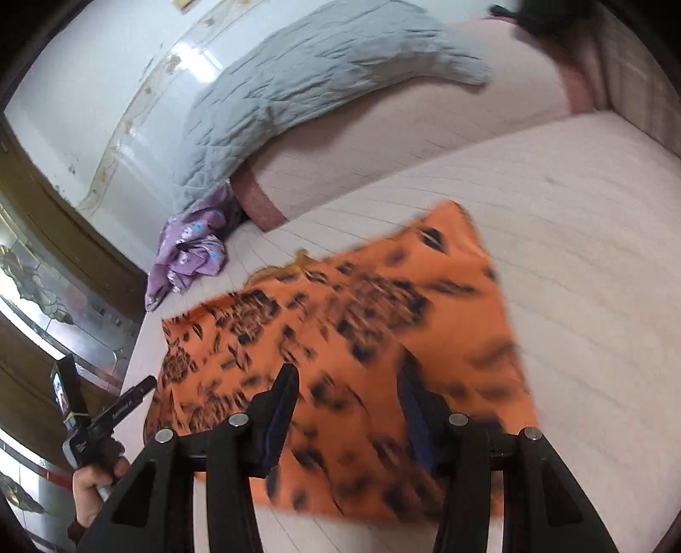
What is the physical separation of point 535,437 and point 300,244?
36.6cm

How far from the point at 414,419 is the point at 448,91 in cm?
42.8

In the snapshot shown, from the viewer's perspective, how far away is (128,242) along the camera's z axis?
0.896 m

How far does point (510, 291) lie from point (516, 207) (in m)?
0.105

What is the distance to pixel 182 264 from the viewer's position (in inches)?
17.90

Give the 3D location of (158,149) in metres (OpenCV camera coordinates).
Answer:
(-0.644, -0.516, 0.616)

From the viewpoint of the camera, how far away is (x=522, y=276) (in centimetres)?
17.4

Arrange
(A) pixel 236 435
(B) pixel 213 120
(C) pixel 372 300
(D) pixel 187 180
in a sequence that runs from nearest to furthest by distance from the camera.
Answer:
(A) pixel 236 435 → (C) pixel 372 300 → (B) pixel 213 120 → (D) pixel 187 180

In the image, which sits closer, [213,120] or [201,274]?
[213,120]

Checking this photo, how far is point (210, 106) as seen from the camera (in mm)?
350

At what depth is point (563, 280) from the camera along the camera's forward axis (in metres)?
0.150

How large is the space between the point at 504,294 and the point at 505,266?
0.028 metres

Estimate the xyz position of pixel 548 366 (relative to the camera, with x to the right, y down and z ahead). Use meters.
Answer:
(0.134, 0.044, 0.129)

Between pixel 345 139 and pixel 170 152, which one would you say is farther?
pixel 170 152

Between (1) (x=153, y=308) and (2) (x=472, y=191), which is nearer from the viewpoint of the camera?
(2) (x=472, y=191)

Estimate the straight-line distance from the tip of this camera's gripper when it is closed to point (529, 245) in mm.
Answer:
188

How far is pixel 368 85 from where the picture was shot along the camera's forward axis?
279mm

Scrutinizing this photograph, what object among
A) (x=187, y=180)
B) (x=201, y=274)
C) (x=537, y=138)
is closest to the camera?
(x=537, y=138)

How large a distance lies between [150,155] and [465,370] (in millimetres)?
1061

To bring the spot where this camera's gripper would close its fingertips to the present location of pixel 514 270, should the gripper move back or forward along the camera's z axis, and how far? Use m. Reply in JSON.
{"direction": "forward", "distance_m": 0.052}

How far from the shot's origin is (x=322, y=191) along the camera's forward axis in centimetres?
43.8

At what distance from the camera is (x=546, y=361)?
13.2cm

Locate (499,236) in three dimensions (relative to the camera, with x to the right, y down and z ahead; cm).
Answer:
(14.1, -5.8, 20.6)

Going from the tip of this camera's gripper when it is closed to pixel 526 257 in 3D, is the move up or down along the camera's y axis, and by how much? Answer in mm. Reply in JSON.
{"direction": "up", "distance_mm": 72}

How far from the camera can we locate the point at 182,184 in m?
0.401

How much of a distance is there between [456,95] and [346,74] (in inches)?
6.70

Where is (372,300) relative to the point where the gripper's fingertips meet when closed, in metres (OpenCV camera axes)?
(0.020, -0.036, 0.073)
